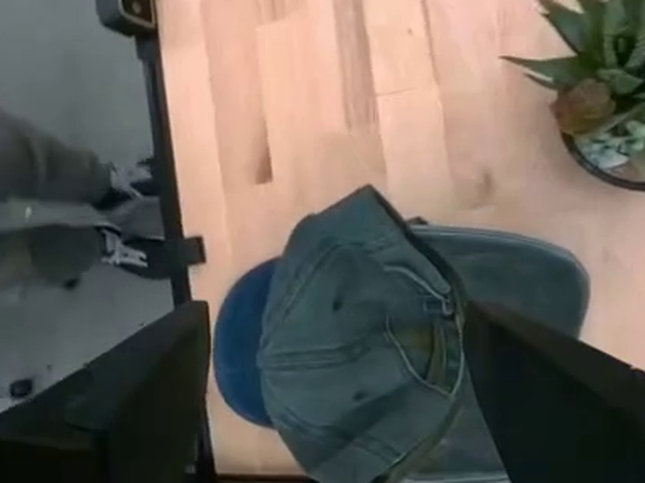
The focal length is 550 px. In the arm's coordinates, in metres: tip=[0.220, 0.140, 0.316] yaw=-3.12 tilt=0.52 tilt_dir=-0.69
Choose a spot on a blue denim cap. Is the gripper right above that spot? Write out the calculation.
Blue denim cap: at (507, 286)
Where the gripper would land: (456, 248)
Error right in the picture ≈ 0.029 m
Error up in the picture ≈ -0.026 m
Picture right, in the arm's axes = (cos(yaw), sin(yaw)) = (cos(-3.12), sin(-3.12)) = (-1.000, -0.022)
Picture up, in the arm's axes = (-sin(yaw), cos(yaw)) = (0.022, -1.000)
Move = error right × picture right + error up × picture up = 0.029 × (-1.000, -0.022) + (-0.026) × (0.022, -1.000) = (-0.030, 0.025) m
New position = tip + move = (0.220, 0.140) + (-0.030, 0.025) = (0.190, 0.165) m
Length of the move = √((-0.030)² + 0.025²) = 0.039 m
Lined up (within 0.02 m)? 0.039 ≥ 0.02, so no
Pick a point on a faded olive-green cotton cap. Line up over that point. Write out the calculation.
Faded olive-green cotton cap: at (367, 335)
Where the gripper would land: (456, 248)
Error right in the picture ≈ -0.061 m
Error up in the picture ≈ -0.065 m
Picture right, in the arm's axes = (cos(yaw), sin(yaw)) = (cos(-3.12), sin(-3.12)) = (-1.000, -0.022)
Picture up, in the arm's axes = (-sin(yaw), cos(yaw)) = (0.022, -1.000)
Move = error right × picture right + error up × picture up = -0.061 × (-1.000, -0.022) + (-0.065) × (0.022, -1.000) = (0.060, 0.066) m
New position = tip + move = (0.220, 0.140) + (0.060, 0.066) = (0.280, 0.206) m
Length of the move = √(0.060² + 0.066²) = 0.089 m
Already lined up (within 0.02 m)? 0.089 ≥ 0.02, so no
